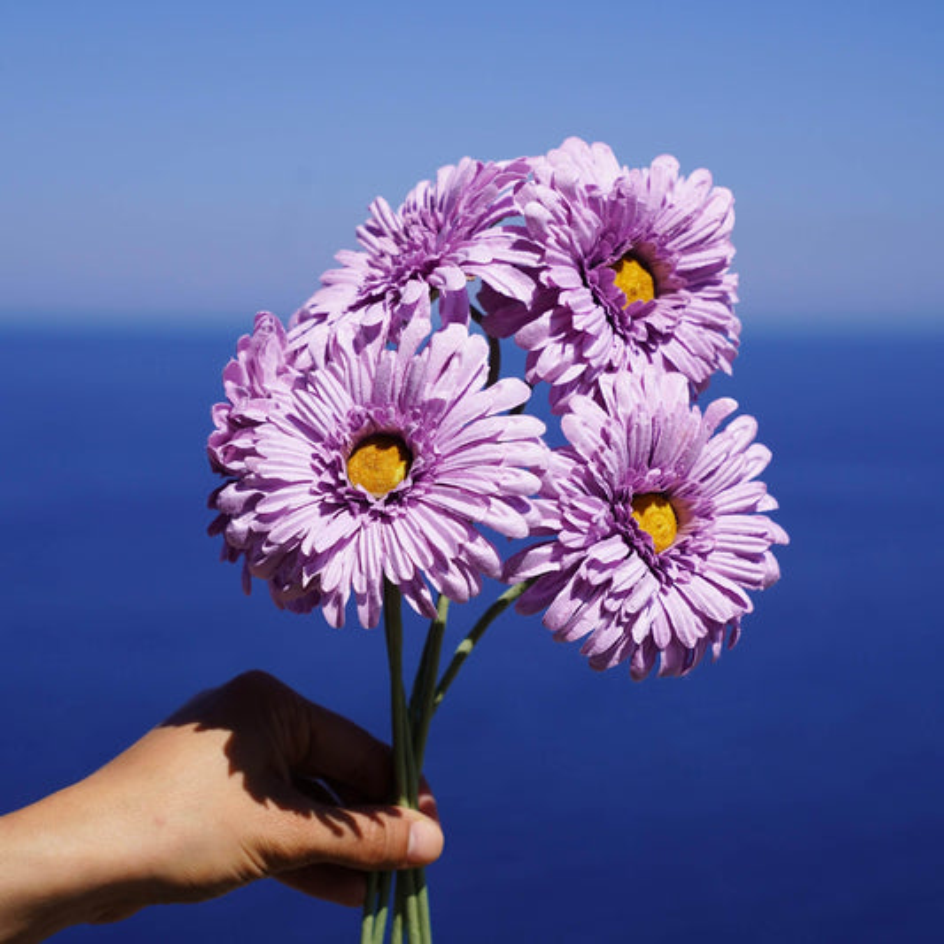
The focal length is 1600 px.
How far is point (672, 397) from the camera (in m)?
0.53
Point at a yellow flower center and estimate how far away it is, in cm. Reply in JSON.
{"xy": [379, 463], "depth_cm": 51.7}
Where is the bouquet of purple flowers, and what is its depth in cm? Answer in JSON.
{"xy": [464, 450], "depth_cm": 50.8}
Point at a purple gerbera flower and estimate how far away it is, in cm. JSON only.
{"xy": [383, 475], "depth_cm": 51.5}
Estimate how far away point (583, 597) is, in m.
0.53
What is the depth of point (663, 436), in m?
0.53
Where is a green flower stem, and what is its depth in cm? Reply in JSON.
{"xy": [397, 688], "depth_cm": 56.5}
